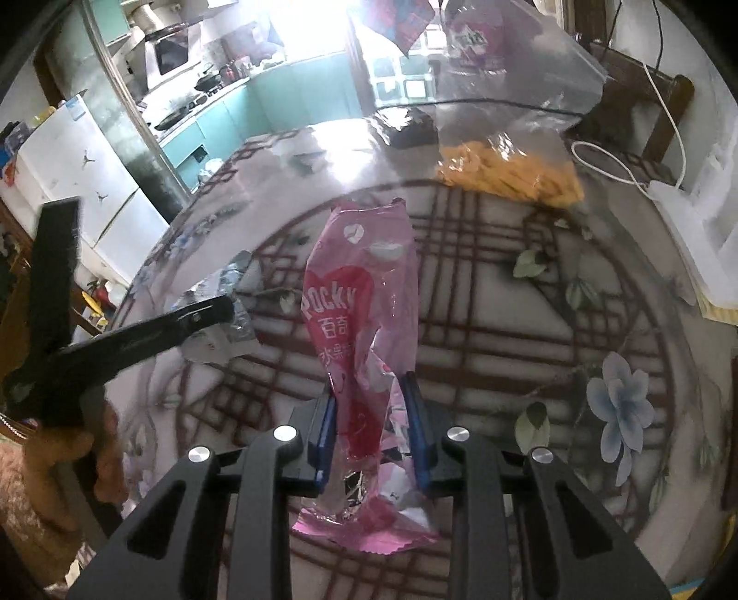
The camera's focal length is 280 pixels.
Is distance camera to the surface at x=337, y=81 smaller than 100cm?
No

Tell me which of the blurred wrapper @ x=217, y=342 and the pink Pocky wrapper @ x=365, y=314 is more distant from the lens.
The blurred wrapper

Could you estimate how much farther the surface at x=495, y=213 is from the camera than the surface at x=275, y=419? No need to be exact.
Around 6cm

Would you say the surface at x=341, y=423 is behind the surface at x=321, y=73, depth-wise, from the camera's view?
No

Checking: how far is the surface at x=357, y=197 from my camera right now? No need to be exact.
Around 30cm

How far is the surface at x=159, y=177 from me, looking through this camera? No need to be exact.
Around 127cm

